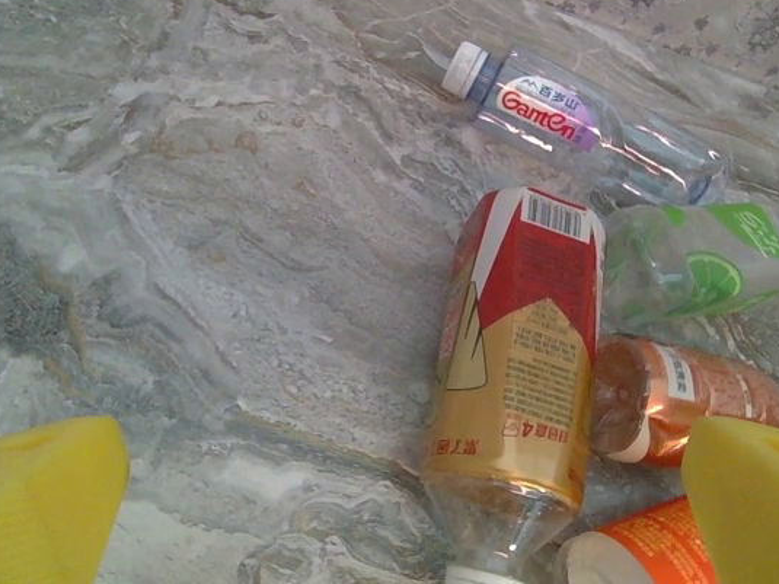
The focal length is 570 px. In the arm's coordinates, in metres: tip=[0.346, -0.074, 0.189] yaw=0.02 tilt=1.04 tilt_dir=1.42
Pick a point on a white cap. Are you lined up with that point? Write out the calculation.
White cap: at (471, 56)
Spot straight below the gripper: (288, 540)
Error right in the image ≈ 0.076 m
Error up in the image ≈ 0.259 m
Image right, in the arm's axes = (cos(yaw), sin(yaw)) = (cos(0.02), sin(0.02)) = (1.000, 0.020)
Image up, in the arm's axes = (-sin(yaw), cos(yaw)) = (-0.020, 1.000)
Move = error right × image right + error up × image up = 0.076 × (1.000, 0.020) + 0.259 × (-0.020, 1.000) = (0.071, 0.261) m
Target = tip + move = (0.346, -0.074) + (0.071, 0.261) = (0.417, 0.187) m
Length of the move = √(0.071² + 0.261²) = 0.270 m
Lined up (within 0.02 m)? 0.270 ≥ 0.02, so no
